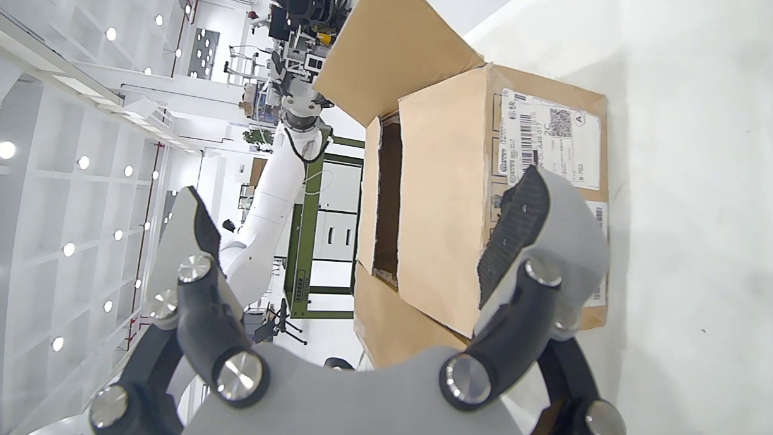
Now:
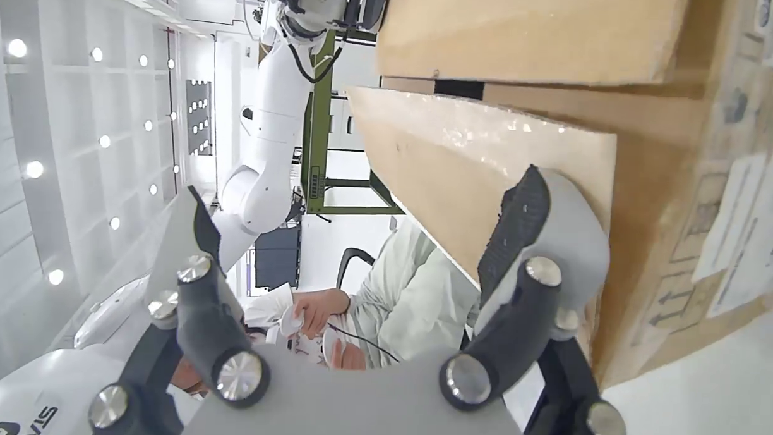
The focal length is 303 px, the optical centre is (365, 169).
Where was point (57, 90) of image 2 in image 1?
[35, 194]
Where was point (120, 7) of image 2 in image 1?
[117, 122]
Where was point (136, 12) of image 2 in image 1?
[132, 127]
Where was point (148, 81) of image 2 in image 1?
[128, 190]
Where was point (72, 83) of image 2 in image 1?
[51, 189]
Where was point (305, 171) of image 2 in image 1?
[290, 277]
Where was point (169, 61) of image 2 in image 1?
[154, 173]
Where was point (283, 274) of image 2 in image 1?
hidden
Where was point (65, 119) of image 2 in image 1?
[34, 223]
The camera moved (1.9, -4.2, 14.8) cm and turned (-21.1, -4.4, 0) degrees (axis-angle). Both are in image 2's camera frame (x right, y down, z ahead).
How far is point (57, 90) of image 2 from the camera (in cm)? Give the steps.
Match in image 1: (35, 194)
Lens distortion: too large to triangulate
Estimated depth ≈ 408.2 cm
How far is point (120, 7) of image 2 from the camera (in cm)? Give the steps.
Match in image 1: (117, 122)
Lens distortion: too large to triangulate
Estimated depth ≈ 515.2 cm
